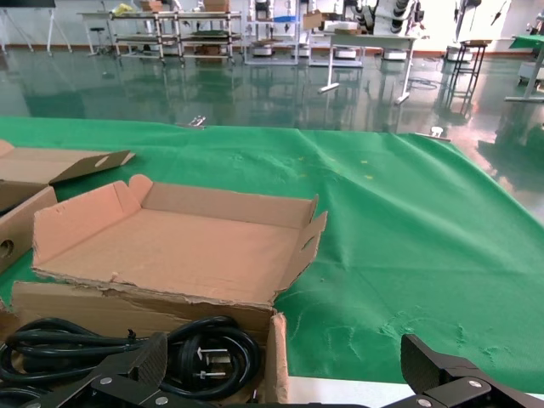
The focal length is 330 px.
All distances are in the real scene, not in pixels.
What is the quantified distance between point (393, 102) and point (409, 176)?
9.593 feet

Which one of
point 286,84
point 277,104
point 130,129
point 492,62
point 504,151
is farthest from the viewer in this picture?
point 492,62

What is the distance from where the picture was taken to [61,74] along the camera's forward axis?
4.181m

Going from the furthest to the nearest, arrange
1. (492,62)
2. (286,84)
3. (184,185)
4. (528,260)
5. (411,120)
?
(492,62) → (286,84) → (411,120) → (184,185) → (528,260)

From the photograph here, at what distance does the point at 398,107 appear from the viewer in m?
3.009

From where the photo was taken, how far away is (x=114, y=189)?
0.411 metres

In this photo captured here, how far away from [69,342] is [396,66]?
4.658 metres

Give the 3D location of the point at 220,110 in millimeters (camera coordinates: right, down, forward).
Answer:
(-482, -859, 3013)

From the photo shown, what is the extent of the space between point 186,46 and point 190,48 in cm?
7.4

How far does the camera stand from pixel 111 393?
0.093m

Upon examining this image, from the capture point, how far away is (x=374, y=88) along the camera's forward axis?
3467 mm

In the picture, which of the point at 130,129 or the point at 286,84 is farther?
the point at 286,84

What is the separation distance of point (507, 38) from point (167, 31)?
4.441m

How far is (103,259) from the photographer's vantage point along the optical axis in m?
0.327

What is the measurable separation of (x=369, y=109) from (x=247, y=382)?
10.023 feet

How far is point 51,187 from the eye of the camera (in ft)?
1.319

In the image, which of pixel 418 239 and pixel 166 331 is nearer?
pixel 166 331

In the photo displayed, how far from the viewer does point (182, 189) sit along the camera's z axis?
1.520 feet

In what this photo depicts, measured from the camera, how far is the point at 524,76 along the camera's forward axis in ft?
11.536

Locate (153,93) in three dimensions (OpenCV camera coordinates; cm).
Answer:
(-126.7, -118.7, 348.9)

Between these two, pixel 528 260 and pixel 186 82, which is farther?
pixel 186 82

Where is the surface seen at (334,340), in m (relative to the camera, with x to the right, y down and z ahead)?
(0.051, 0.114, 0.280)

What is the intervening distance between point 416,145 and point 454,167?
9.8 cm
